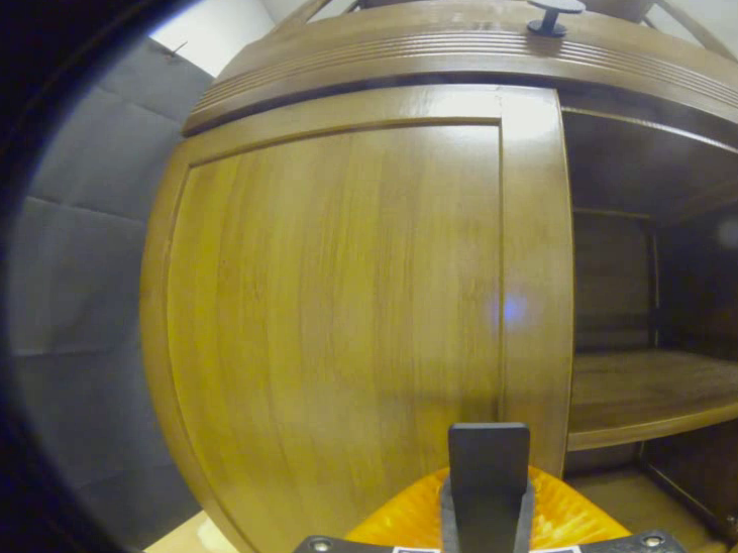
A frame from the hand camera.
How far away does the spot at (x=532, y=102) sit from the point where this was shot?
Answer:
Approx. 5in.
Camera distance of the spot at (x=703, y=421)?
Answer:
Approx. 4in.
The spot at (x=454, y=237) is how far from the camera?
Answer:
Approx. 6in.
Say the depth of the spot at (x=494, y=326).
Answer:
Approx. 5in.
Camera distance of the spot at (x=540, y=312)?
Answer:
Approx. 5in.
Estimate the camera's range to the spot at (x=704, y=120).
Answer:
Approx. 4in.
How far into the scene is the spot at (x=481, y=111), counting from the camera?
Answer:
Approx. 6in.
